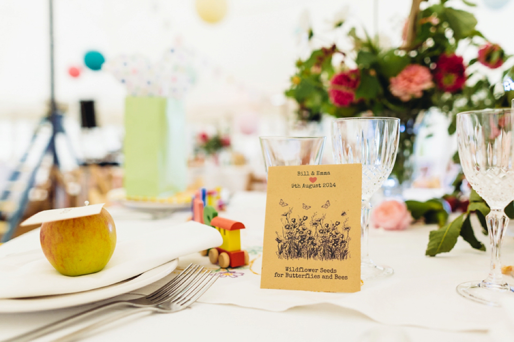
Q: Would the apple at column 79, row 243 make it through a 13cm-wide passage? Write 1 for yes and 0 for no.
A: 1
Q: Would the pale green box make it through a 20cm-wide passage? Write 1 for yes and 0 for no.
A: 1
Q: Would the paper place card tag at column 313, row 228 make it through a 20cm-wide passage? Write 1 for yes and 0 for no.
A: 1
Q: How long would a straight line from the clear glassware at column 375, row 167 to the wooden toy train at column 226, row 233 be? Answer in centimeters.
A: 16.1cm
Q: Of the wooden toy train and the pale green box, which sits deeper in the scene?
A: the pale green box
